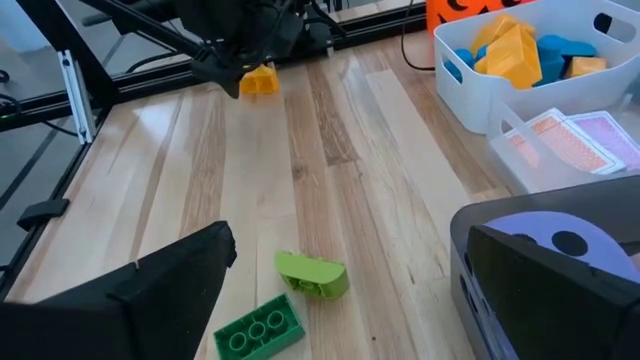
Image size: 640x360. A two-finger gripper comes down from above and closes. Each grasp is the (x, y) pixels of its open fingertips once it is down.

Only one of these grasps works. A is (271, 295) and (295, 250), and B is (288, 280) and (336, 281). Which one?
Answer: A

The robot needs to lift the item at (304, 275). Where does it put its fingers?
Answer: [[302, 309], [320, 255]]

